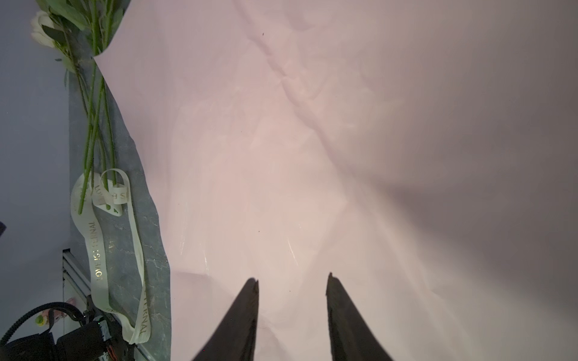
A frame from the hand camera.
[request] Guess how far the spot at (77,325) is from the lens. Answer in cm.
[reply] 44.4 cm
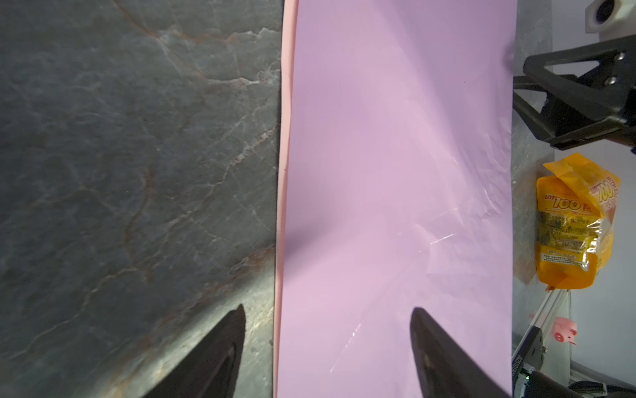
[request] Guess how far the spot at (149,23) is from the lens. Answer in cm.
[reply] 8.9 cm
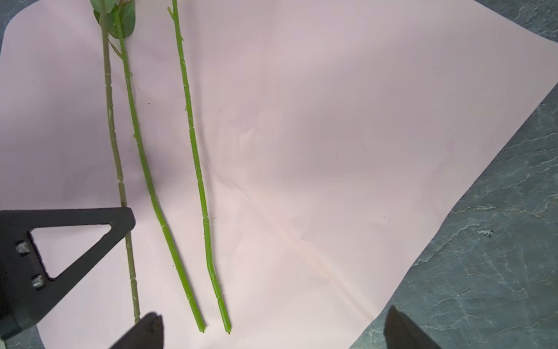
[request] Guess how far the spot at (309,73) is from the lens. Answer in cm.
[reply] 25.9 cm
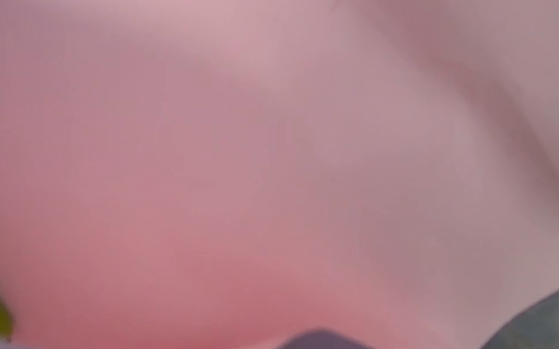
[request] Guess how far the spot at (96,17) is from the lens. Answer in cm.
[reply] 6.9 cm
